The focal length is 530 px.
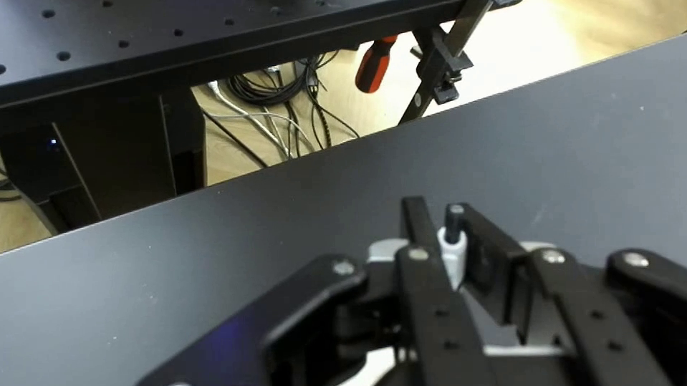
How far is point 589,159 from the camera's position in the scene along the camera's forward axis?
1.346 ft

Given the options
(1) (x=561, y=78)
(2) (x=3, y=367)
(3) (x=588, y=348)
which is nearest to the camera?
(3) (x=588, y=348)

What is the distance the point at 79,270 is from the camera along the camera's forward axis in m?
0.30

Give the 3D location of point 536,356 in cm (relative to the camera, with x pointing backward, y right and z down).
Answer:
(-9.6, 3.5, 3.0)

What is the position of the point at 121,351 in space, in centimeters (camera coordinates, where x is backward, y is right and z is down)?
(-28.5, -11.8, 8.4)

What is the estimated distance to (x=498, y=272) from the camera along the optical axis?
0.424 feet

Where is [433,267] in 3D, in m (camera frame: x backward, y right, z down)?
(-0.122, 0.021, 0.017)

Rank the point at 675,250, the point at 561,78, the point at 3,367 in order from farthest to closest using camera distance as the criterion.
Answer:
the point at 561,78
the point at 675,250
the point at 3,367

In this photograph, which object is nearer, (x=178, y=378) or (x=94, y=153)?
(x=178, y=378)

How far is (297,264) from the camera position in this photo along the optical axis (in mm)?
326

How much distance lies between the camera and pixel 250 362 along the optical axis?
92mm

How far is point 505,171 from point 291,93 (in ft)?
3.11

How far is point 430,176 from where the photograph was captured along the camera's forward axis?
0.37 meters

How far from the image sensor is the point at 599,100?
439 millimetres

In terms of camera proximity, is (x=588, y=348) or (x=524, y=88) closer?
(x=588, y=348)

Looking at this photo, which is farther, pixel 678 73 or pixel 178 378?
pixel 678 73

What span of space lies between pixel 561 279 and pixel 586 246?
29.3 centimetres

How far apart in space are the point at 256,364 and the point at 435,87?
0.38 m

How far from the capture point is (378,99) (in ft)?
4.47

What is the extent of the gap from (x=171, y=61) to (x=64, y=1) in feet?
0.21

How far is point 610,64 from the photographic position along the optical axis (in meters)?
0.46

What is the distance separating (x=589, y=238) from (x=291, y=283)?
0.33 metres

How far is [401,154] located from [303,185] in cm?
7.7
